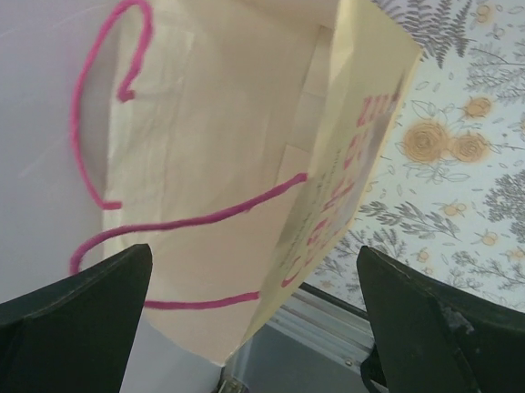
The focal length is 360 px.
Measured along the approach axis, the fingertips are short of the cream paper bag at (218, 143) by 173 mm.
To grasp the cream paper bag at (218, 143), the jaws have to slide left.
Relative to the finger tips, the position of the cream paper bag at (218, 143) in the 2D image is higher.
